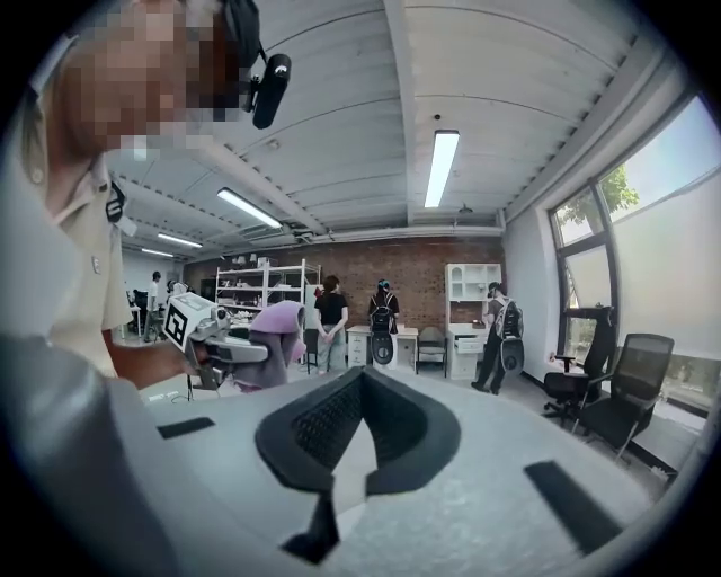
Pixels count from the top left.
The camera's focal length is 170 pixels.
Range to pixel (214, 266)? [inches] 183.0 inches
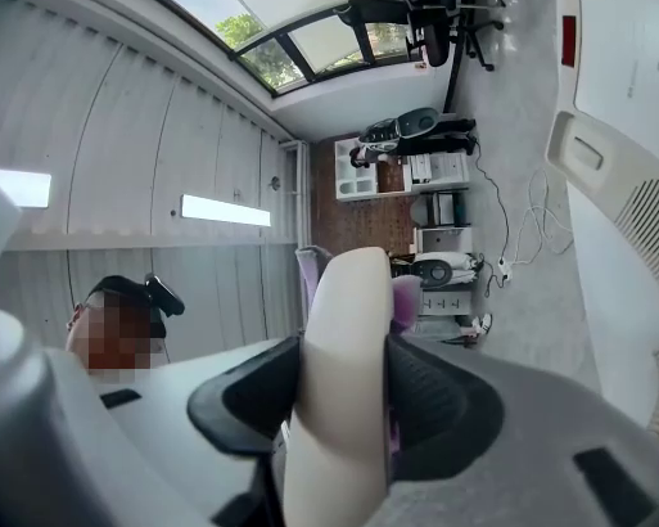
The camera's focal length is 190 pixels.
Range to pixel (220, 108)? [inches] 75.0 inches
